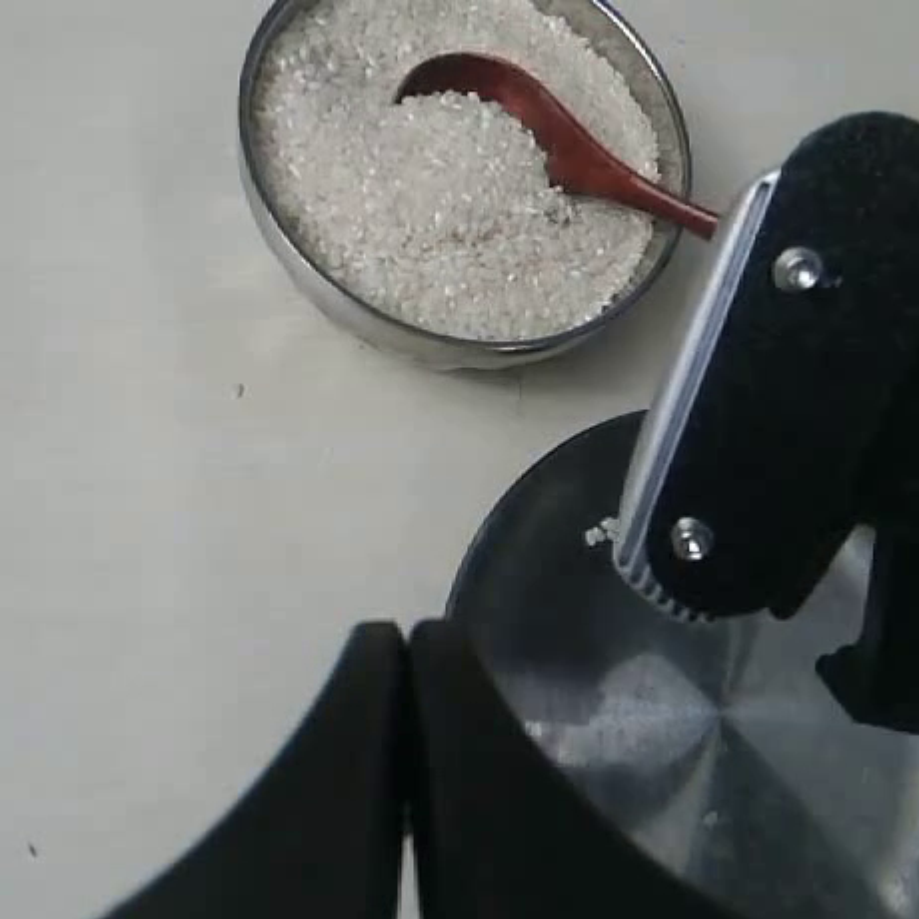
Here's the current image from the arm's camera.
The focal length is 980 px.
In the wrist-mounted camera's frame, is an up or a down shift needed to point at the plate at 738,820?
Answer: down
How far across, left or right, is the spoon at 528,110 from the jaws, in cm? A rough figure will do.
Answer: 4 right
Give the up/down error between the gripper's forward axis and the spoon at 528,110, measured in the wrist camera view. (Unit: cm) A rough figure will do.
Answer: 6 up
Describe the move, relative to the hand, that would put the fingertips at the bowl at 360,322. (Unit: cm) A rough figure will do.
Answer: 1 left, 1 up, 16 forward
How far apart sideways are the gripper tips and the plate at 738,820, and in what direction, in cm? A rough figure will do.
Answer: 11 right
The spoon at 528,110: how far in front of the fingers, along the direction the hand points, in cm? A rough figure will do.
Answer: 22
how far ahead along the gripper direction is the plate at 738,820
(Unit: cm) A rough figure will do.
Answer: 15
